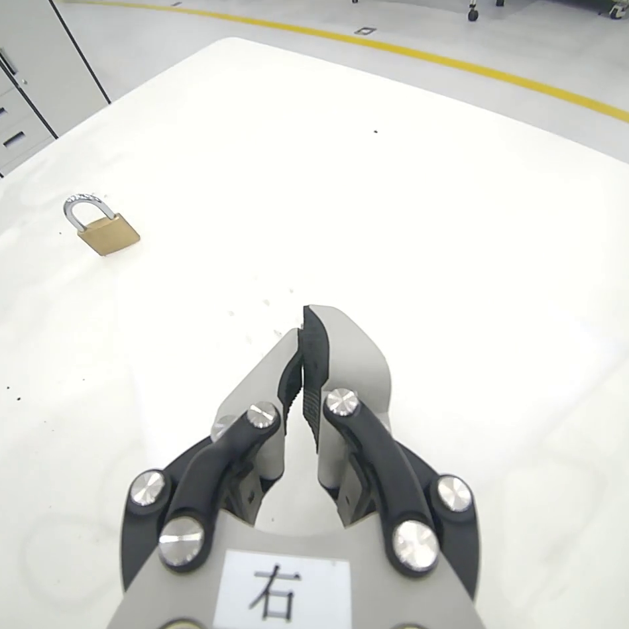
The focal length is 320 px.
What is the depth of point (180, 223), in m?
0.308
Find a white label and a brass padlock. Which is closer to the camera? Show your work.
White label: at (266, 594), depth ≈ 5.0 cm
Brass padlock: at (107, 234), depth ≈ 29.7 cm
Compare the depths: 5.0 < 29.7
Closer: white label
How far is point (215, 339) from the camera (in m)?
0.236
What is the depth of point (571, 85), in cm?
134.6
